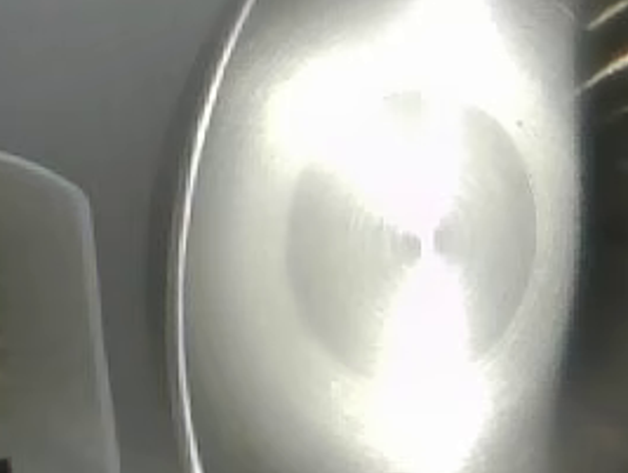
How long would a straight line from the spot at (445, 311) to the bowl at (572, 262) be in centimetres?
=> approximately 3.8 centimetres
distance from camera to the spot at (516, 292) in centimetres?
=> approximately 31.7 centimetres
